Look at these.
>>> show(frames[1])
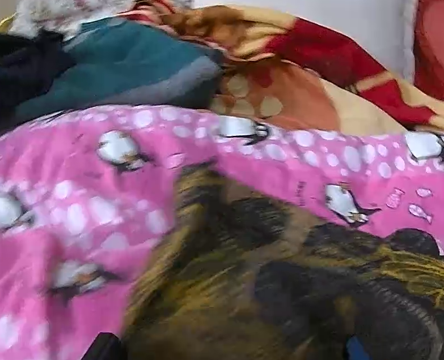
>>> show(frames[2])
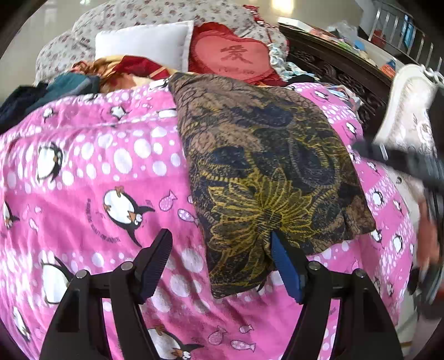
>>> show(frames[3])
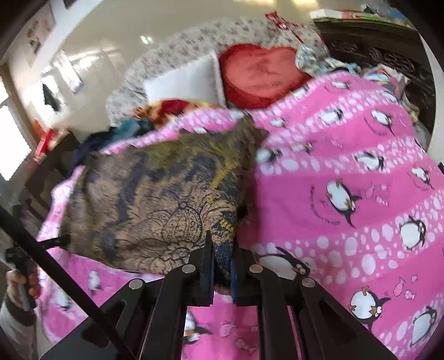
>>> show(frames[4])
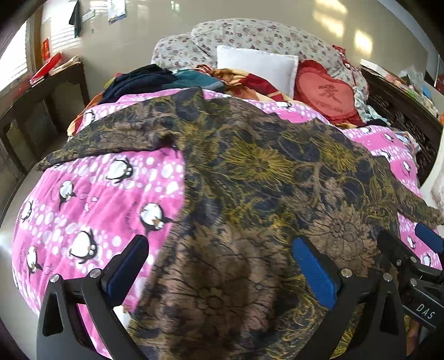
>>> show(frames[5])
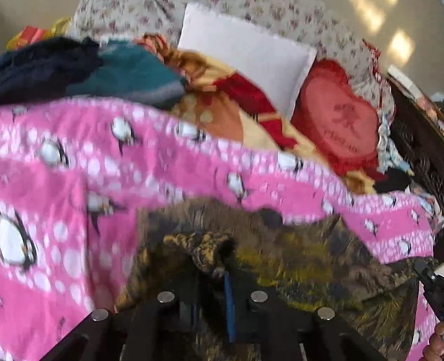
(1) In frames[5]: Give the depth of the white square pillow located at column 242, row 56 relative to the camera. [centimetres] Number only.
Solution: 49.7
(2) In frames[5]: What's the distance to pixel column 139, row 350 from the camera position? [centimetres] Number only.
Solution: 4.5
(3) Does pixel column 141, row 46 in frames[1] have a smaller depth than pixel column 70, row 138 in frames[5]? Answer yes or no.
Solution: No.
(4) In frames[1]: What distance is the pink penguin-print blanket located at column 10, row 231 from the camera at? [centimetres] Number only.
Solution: 19.6
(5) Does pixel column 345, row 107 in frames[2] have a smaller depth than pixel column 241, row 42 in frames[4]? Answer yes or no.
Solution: Yes.
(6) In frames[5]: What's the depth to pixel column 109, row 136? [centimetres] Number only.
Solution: 24.6
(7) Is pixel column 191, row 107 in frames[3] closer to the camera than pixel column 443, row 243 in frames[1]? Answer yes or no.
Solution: No.
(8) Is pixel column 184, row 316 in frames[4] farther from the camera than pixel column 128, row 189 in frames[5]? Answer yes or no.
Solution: No.
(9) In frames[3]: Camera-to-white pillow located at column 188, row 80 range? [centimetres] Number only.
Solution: 60.8
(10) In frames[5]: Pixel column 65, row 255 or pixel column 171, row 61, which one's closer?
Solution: pixel column 65, row 255
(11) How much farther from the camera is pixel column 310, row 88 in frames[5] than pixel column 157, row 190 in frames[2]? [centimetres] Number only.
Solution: 45.1
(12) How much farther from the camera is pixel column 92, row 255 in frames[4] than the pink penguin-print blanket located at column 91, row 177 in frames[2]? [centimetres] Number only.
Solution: 2.1
